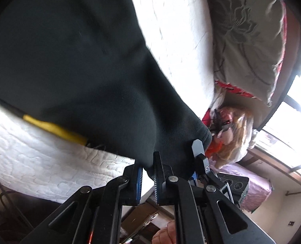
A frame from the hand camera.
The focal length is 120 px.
The depth of the surface at 208,59 is 12 in.
From the viewpoint of this photo, the surface at 117,42 is 4 in away.
Seen from the camera, the pants located at 78,69 lie at a depth of 3 in.
The distance from the surface at 208,59 to the pants located at 78,69 is 15 in.
The photo places the surface at 132,100 at a depth of 5 in.
